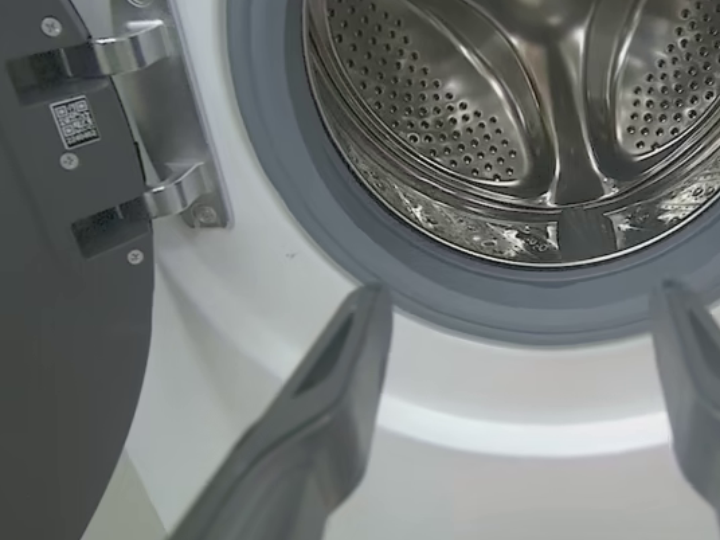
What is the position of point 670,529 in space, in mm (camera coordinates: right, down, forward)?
(228, 197, 455)

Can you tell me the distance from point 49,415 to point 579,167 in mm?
587

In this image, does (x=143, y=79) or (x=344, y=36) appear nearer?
(x=143, y=79)

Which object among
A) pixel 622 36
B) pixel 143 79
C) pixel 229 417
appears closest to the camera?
pixel 143 79

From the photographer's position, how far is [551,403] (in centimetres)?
44.1

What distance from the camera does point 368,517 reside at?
0.506m

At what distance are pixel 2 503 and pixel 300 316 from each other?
0.176 meters

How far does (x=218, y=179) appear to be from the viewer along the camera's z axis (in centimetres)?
40.3

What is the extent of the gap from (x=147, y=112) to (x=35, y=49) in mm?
79

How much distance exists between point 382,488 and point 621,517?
177 millimetres

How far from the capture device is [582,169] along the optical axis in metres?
0.745

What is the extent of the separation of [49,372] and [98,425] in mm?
43

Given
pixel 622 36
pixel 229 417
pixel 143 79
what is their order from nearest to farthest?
pixel 143 79, pixel 229 417, pixel 622 36

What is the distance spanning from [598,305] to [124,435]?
10.89 inches

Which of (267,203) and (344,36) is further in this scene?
(344,36)

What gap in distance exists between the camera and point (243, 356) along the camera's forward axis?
0.449 metres

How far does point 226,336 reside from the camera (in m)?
0.444

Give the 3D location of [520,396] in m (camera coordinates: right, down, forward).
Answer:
(0.108, 0.088, 0.443)

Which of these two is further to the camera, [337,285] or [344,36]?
[344,36]

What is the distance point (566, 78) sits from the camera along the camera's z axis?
0.699 metres

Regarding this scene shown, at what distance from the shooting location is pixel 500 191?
0.781 m

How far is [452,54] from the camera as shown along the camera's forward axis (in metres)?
0.722

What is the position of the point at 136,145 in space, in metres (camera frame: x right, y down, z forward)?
(-0.107, -0.061, 0.361)
